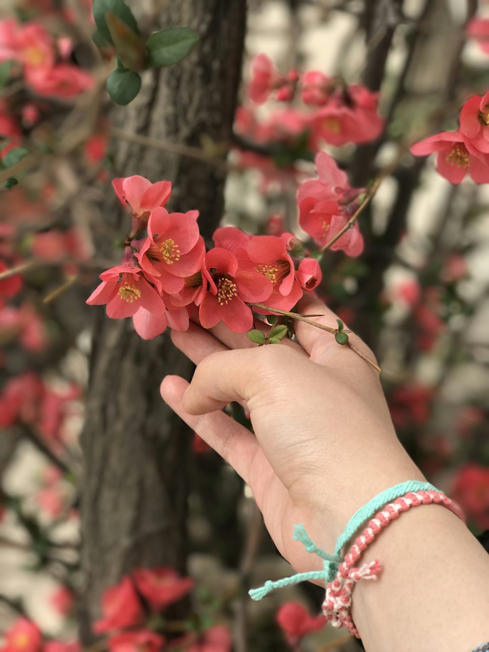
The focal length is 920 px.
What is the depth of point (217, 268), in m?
0.37
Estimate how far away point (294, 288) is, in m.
0.37
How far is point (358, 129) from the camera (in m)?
0.48
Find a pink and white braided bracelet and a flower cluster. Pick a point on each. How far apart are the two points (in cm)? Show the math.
Pink and white braided bracelet: at (372, 568), depth ≈ 33.1 cm
Flower cluster: at (228, 266), depth ≈ 37.1 cm
Difference in the image plane ≈ 12.4 cm
Depth difference = 37.1 − 33.1 = 4.0 cm
Distance = √(difference in the image plane² + depth difference²) = √(12.4² + 4.0²) = 13.0 cm
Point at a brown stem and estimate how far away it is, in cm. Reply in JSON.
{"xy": [320, 326], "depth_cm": 35.5}
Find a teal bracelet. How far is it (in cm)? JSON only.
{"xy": [342, 538], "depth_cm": 33.7}
